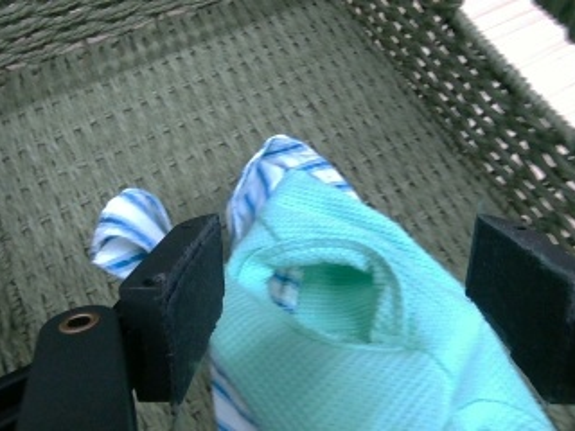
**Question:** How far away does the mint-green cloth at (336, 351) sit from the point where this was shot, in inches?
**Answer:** 5.7

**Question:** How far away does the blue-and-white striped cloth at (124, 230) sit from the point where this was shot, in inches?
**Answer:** 5.9

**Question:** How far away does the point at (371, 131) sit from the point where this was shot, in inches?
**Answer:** 9.3

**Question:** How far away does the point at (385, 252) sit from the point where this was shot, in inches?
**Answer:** 6.4

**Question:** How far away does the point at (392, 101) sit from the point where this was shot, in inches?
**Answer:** 9.6

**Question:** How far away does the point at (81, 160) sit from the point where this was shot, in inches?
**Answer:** 9.5

